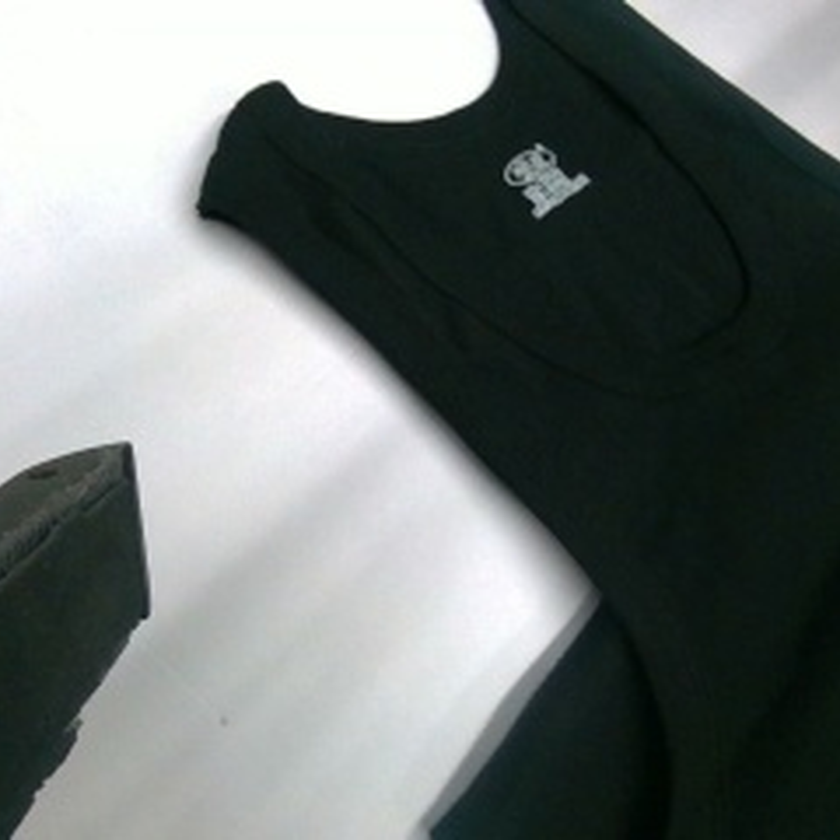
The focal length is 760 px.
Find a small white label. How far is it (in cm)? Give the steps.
Position in the image: (540, 176)
Opposite edges: (525, 150), (563, 200)
Size in the image = √((563 − 525)² + (200 − 150)²) = 63 px
Real size ≈ 2.3 cm
Depth = focal length × real size / size in the image = 760 × 2.3 / 63 = 27.7 cm
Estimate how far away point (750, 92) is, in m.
0.323
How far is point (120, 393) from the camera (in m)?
0.204
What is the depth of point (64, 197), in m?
0.221
